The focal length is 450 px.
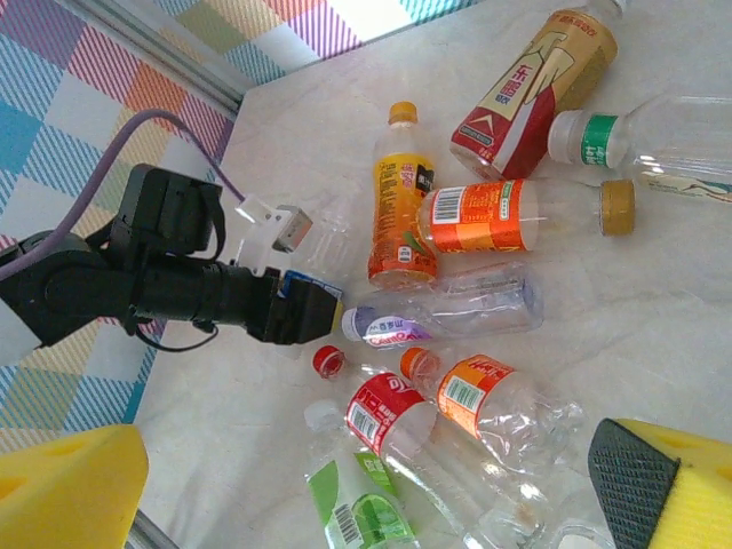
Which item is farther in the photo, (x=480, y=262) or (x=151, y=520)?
(x=151, y=520)

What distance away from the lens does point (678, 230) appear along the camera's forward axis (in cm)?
31.7

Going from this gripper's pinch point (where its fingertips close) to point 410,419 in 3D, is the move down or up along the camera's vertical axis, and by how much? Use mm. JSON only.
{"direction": "down", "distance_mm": 75}

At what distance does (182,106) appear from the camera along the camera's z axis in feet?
2.661

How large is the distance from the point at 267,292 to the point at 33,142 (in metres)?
0.501

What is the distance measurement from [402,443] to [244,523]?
10.25 inches

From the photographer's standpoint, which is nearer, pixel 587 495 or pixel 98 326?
pixel 587 495

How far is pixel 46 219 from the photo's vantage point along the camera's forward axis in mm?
662

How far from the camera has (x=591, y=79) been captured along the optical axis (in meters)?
0.368

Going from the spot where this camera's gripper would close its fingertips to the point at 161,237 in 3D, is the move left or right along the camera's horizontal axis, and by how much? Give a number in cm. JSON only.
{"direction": "left", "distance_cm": 15.3}

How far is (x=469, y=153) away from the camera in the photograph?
379 millimetres

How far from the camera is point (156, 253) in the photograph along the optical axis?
0.350 meters

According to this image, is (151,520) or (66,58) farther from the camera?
(66,58)

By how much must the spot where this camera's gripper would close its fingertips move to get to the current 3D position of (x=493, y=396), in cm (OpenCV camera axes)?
(8.6, 4.4, 20.4)

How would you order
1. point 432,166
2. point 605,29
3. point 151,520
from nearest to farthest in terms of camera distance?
point 605,29, point 432,166, point 151,520

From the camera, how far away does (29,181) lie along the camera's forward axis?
2.113ft

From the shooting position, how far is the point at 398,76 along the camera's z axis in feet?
1.858

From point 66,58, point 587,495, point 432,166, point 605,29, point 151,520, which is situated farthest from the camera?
point 66,58

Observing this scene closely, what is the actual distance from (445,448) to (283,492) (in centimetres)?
19.8

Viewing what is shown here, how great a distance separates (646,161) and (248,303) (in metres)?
0.334

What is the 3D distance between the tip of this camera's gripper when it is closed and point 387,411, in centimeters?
26.8

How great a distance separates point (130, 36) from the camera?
0.721 meters

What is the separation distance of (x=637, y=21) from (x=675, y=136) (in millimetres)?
158

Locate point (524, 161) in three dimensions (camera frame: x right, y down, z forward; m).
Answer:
(0.137, -0.095, 0.374)

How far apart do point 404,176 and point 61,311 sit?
0.984 feet

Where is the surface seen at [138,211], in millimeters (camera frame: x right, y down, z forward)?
(-163, -48, 329)

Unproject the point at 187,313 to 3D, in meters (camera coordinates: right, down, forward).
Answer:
(-0.147, 0.032, 0.378)
